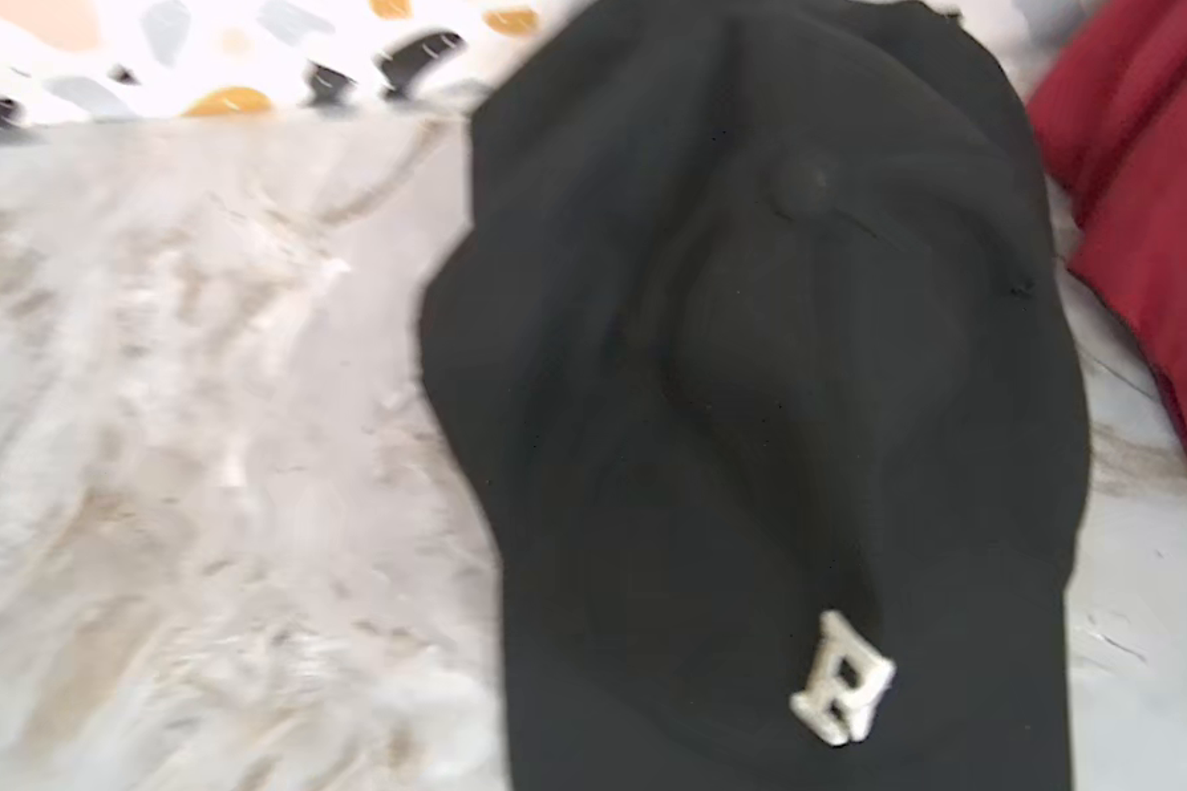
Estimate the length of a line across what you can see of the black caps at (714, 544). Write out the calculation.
Real size ≈ 18.1 cm
Endpoints: (498, 586), (1089, 474)
Size in the image = sqrt((1089 - 498)^2 + (586 - 474)^2) = 602 px
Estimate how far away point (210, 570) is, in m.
0.338
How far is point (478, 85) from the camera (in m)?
0.472
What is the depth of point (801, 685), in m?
0.249
